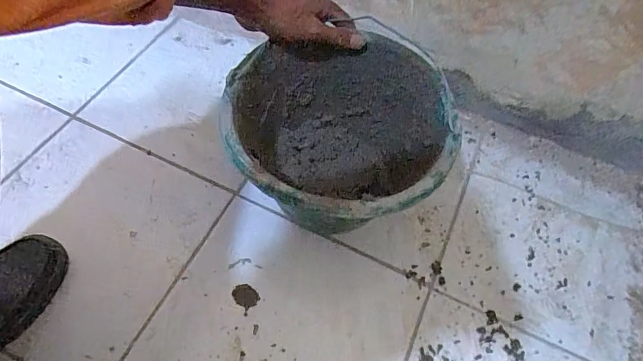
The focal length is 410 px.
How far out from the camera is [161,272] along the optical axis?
1.795ft

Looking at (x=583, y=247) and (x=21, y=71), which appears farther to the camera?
(x=21, y=71)

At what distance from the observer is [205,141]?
652 millimetres

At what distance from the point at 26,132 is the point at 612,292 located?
34.86 inches

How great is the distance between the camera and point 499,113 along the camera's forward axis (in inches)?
27.43

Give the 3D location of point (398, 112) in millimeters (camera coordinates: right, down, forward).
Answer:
(110, -97, 593)

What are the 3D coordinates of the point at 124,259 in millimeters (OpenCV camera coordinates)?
(-261, 104, 549)

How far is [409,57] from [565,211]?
341 mm

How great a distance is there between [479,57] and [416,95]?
0.490 ft

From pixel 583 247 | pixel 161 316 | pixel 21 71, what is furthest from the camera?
pixel 21 71

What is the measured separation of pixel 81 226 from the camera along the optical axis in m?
0.56

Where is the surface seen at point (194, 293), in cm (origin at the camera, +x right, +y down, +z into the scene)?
(-16.3, 14.6, 53.2)

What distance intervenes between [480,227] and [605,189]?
22.6cm

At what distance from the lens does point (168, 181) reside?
0.62 meters

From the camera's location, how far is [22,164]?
0.62m

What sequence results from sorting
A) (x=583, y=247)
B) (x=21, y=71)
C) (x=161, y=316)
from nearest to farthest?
(x=161, y=316)
(x=583, y=247)
(x=21, y=71)

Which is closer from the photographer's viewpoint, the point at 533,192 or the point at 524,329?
the point at 524,329

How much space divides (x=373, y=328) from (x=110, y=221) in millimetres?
387

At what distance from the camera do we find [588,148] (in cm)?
66.4

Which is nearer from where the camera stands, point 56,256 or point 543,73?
point 56,256

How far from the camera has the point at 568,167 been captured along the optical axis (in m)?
0.68

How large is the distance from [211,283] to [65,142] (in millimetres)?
336

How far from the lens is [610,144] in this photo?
2.119 ft
